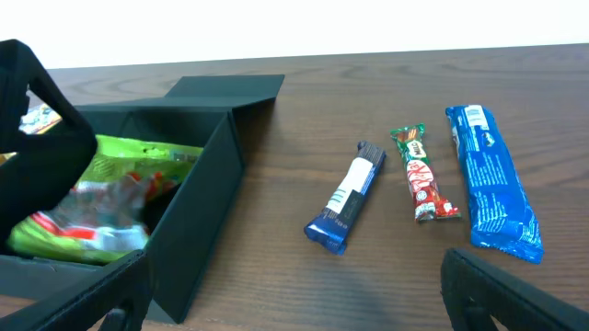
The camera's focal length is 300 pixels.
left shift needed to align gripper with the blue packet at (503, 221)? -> No
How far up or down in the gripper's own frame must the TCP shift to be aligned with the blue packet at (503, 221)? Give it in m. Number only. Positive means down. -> 0.06
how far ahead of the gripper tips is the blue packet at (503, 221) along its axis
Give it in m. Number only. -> 0.12
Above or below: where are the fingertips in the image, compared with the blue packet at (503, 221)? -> Below
